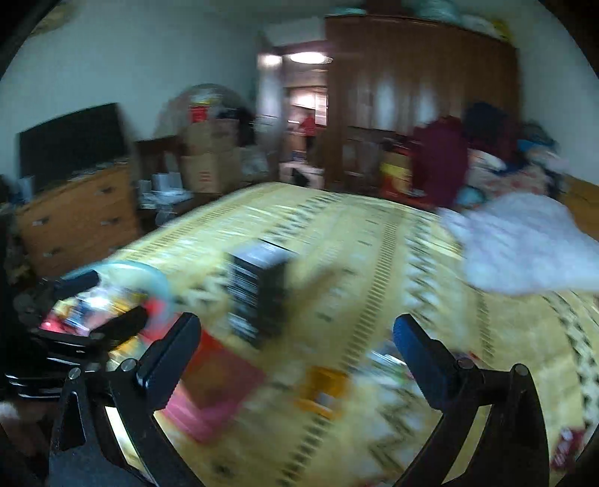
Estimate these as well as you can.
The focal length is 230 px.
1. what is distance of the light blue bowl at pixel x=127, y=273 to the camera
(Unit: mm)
418 mm
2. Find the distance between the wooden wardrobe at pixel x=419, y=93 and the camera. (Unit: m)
1.396 m
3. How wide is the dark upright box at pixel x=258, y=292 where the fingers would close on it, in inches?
4.3 in
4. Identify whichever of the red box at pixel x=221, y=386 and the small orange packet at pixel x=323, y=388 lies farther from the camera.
the small orange packet
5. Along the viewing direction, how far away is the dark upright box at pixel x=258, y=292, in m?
0.354 m
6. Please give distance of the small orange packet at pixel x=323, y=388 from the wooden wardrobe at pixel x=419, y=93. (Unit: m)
2.104 m
